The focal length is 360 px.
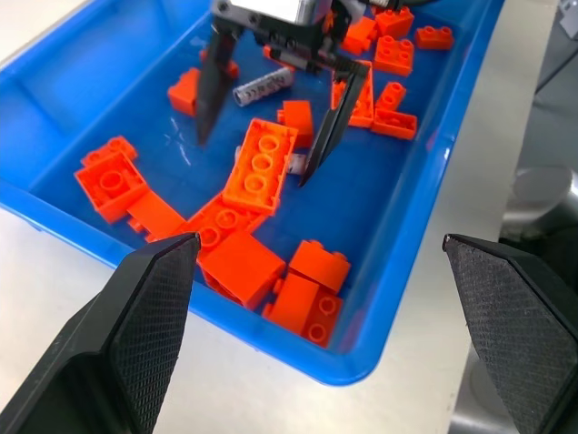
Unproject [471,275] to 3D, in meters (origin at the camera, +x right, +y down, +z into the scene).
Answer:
(0.045, 0.015, 0.088)

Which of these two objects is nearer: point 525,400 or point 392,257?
point 525,400

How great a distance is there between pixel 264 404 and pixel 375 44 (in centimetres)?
28.0

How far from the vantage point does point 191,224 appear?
0.665 ft

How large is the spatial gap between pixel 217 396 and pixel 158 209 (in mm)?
106

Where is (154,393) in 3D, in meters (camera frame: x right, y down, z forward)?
(-0.027, 0.035, 0.071)

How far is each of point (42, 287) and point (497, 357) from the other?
217 millimetres

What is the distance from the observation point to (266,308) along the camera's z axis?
0.622 feet

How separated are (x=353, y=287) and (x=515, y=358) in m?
0.13

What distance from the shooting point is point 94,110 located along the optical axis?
0.24 m

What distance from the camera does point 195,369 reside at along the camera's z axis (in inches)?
7.26

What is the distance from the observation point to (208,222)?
0.20m

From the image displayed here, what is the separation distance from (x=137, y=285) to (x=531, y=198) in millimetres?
445

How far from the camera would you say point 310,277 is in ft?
0.64

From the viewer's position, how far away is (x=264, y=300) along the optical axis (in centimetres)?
19.4

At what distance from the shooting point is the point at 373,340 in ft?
0.46

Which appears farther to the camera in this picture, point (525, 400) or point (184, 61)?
point (184, 61)

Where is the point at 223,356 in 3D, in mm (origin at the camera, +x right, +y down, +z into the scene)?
(-35, 73, 188)

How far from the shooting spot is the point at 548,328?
0.202 feet

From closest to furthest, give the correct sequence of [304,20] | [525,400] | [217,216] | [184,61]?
[525,400] → [304,20] → [217,216] → [184,61]

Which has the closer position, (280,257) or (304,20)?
(304,20)

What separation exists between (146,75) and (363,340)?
241mm

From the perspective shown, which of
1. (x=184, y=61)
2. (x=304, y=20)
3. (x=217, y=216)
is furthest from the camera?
(x=184, y=61)
